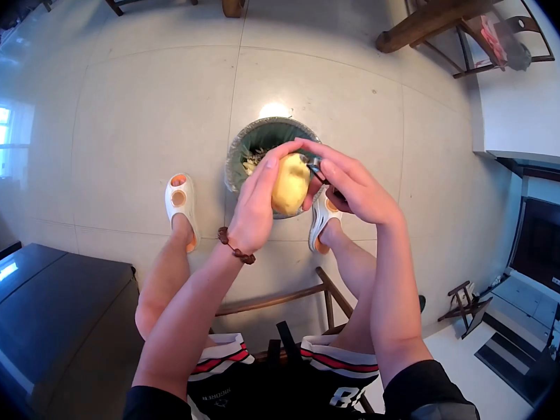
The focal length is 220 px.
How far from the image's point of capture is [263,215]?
0.24 m

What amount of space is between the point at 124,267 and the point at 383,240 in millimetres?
962

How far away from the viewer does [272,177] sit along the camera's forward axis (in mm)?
240

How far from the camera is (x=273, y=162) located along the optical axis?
0.24 metres

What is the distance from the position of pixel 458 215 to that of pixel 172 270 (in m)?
1.62

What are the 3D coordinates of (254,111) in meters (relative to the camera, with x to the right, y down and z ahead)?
(-0.097, -0.370, 0.749)

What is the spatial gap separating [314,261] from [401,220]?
2.284 ft

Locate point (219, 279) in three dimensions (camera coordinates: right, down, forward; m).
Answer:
(-0.074, 0.085, 0.247)

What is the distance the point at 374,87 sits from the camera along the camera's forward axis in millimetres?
808

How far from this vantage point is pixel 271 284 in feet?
2.98

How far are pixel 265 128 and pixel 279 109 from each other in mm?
279

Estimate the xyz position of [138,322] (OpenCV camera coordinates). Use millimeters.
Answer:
(-240, 194, 272)

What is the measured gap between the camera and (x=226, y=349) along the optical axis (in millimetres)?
362

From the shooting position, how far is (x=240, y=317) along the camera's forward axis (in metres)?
0.93

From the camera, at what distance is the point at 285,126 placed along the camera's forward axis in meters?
0.55

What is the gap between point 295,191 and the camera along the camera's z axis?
27.0 cm
